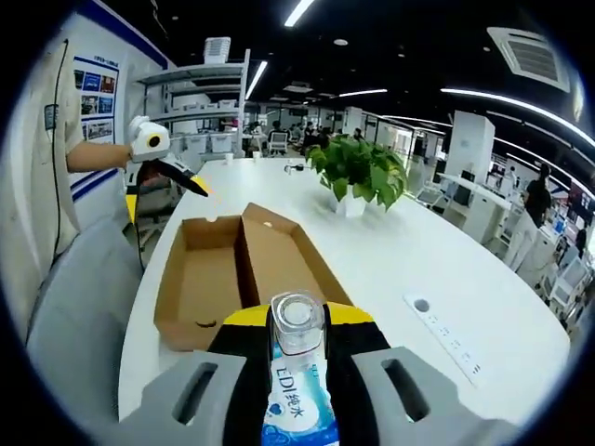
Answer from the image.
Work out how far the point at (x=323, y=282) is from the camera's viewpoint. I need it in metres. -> 0.374 m, roughly.
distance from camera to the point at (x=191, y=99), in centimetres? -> Approximately 340.8 cm.
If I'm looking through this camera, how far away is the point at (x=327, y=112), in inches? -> Looks like 227.6 in.
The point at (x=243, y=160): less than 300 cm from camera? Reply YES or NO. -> YES
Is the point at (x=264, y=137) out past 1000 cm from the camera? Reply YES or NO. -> NO
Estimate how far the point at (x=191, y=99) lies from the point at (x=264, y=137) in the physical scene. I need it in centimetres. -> About 244.1 cm apart.
